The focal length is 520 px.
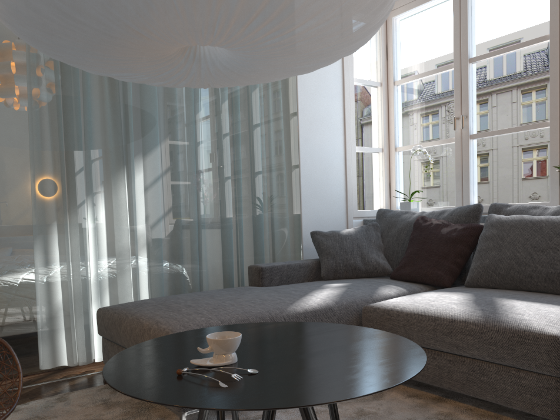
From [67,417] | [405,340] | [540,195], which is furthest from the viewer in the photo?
[540,195]

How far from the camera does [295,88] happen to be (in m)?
3.80

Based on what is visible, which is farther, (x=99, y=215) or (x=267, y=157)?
(x=267, y=157)

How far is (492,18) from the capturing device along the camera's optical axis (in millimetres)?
27764

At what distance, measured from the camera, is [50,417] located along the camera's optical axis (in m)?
2.20

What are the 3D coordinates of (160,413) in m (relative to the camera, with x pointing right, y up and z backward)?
(-0.52, -0.89, -2.20)

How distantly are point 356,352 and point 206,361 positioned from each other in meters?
0.40

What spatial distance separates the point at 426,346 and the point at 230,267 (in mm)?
1580

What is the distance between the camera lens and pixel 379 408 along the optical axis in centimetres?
216

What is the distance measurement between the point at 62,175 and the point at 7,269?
0.57 metres

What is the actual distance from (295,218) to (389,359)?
8.24ft

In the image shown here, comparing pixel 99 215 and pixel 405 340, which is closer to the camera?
pixel 405 340

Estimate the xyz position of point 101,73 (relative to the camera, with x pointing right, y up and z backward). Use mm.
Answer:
(-754, 575, -2256)

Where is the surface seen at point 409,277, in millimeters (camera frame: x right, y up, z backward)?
(754, -395, -2999)

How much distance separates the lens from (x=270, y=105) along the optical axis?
367 centimetres

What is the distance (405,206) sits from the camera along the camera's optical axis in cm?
392

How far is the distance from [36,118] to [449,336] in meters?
2.31

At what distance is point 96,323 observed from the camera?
2902 millimetres

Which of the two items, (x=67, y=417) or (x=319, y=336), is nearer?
(x=319, y=336)

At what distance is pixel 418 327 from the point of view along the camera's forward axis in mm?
2215

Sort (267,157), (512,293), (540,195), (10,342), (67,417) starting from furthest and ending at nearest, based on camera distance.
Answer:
1. (540,195)
2. (267,157)
3. (10,342)
4. (512,293)
5. (67,417)

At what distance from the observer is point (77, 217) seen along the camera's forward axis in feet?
9.42

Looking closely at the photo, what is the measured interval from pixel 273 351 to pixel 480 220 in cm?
234
